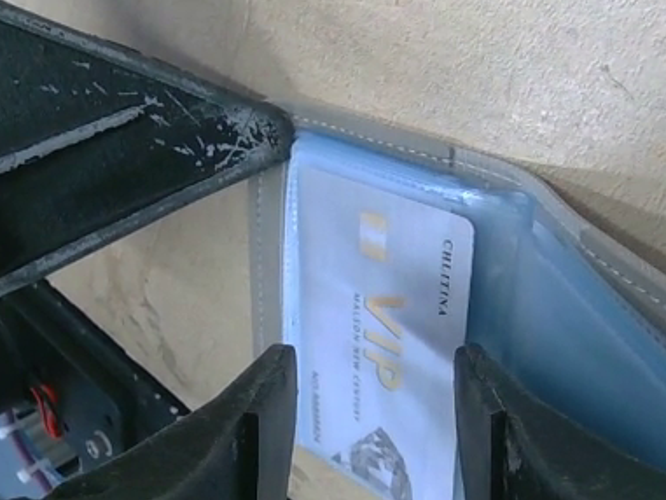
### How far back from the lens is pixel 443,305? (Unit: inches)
Roughly 5.8 in.

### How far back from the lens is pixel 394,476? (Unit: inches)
Roughly 7.0 in.

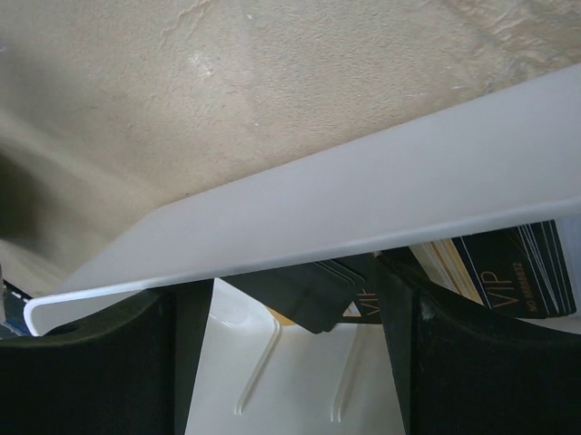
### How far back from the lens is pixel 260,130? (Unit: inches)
Roughly 6.1 in.

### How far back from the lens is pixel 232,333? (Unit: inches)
Roughly 8.8 in.

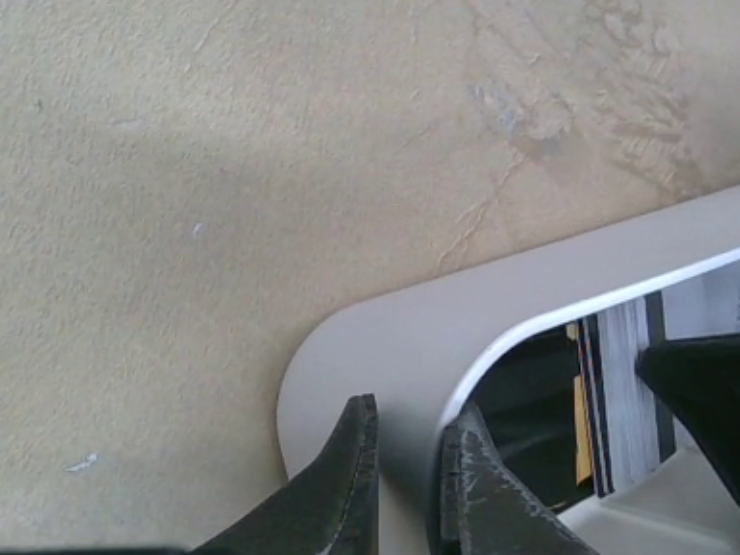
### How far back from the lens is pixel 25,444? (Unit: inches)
Roughly 6.7 in.

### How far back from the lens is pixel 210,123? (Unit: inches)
Roughly 7.3 in.

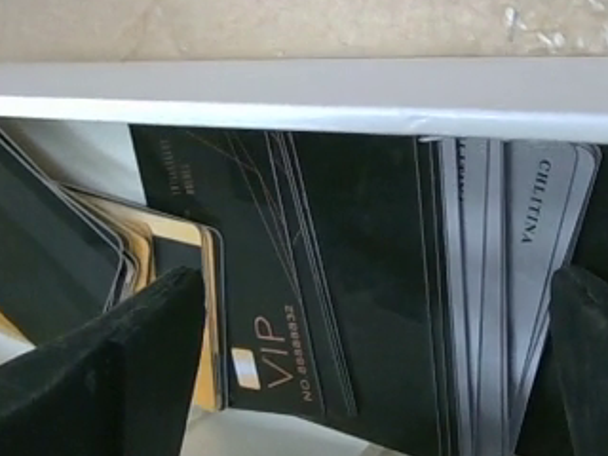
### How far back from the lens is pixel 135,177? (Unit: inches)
Roughly 8.0 in.

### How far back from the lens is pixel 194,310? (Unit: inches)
Roughly 5.8 in.

